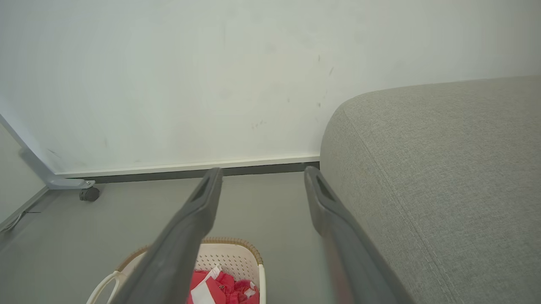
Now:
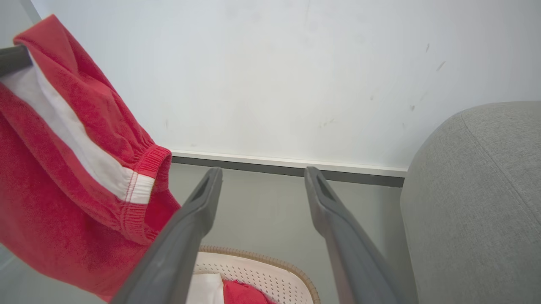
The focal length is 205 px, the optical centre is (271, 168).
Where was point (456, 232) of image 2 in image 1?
[341, 183]
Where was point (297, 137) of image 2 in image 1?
[234, 139]
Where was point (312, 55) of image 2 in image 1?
[234, 69]
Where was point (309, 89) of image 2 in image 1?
[237, 98]
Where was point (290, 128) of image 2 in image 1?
[228, 133]
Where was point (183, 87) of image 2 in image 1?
[118, 105]
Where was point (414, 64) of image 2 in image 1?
[311, 72]
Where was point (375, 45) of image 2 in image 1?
[280, 60]
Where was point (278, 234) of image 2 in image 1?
[230, 226]
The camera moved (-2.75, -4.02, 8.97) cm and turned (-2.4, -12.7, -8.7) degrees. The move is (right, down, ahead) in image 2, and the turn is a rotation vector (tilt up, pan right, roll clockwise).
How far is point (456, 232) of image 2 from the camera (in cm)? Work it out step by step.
In image 1: (341, 183)
Lens distortion: too large to triangulate
Estimated depth: about 23.8 cm
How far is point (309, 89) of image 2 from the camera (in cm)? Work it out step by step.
In image 1: (237, 98)
Lens distortion: small
Without the rotation = (237, 98) rotated by (2.4, 12.7, 8.7) degrees = (294, 88)
Disparity in x = 294 - 309 = -15 px
Pixels from centre = 294 - 271 = 23 px
Depth = (focal length * move right - pixels from centre * move ahead) / disparity = (205 * (-2.75) - 23 * 8.97) / (-15) = (-563.75 - 206.31) / (-15) = -770.06 / (-15) = 51.3 cm
